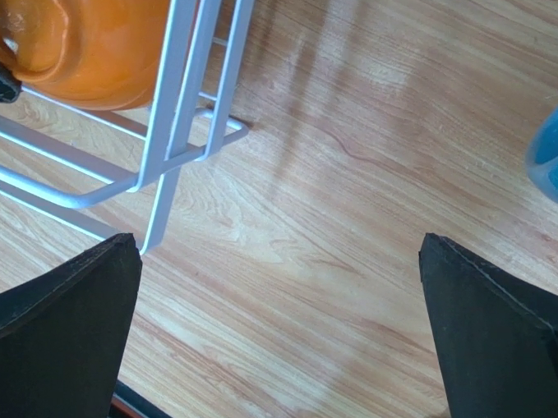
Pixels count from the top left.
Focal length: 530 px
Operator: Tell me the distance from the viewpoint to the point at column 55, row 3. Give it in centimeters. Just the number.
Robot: 19.4
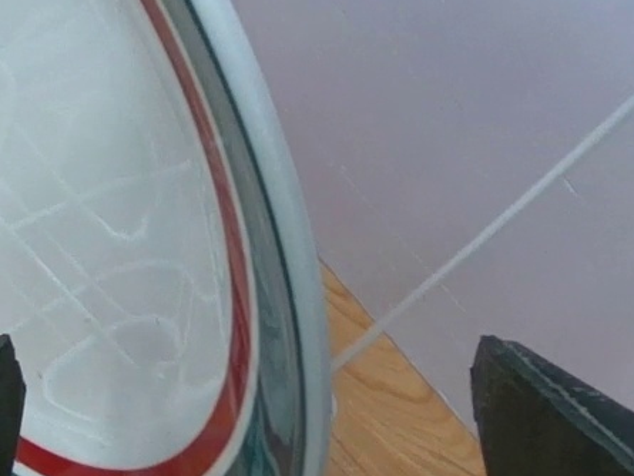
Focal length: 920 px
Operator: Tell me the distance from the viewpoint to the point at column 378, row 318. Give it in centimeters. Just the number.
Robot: 35.1
